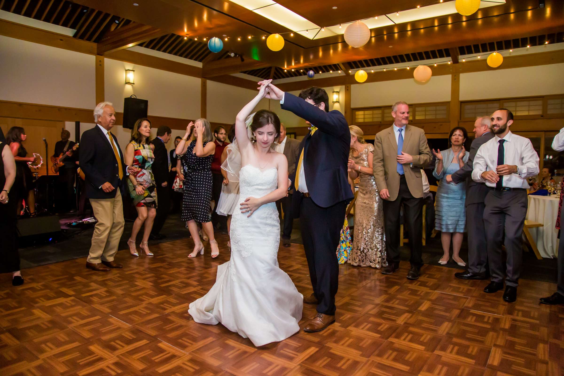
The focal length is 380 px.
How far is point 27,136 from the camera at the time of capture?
8117 mm

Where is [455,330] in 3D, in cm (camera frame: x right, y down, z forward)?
(116, 95, 253)

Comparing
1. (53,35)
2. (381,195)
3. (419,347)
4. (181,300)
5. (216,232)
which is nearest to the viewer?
(419,347)

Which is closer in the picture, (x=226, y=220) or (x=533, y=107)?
(x=226, y=220)

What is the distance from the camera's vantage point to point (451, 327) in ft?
8.45

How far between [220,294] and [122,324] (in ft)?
2.31

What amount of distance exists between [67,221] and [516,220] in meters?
7.09

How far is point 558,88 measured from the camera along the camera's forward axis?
9070mm

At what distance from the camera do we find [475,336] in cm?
244

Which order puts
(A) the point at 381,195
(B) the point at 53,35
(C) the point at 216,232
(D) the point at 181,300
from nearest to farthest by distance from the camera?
(D) the point at 181,300 < (A) the point at 381,195 < (C) the point at 216,232 < (B) the point at 53,35

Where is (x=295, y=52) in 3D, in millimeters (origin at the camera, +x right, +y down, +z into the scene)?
(324, -3131, 8781)

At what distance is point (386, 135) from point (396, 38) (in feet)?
15.8

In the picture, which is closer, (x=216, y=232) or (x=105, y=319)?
(x=105, y=319)

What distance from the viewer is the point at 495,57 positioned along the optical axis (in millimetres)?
7500

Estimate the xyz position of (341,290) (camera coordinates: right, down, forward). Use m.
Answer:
(0.53, 0.91, 3.37)

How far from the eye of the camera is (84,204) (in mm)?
7484

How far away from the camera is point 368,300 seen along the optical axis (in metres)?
3.11

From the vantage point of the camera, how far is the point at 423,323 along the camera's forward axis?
2.63 m

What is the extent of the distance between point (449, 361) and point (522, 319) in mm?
998

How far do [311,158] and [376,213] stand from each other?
1.77m

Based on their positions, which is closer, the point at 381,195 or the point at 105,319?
the point at 105,319

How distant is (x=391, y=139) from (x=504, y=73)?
26.2ft

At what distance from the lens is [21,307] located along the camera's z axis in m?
2.88
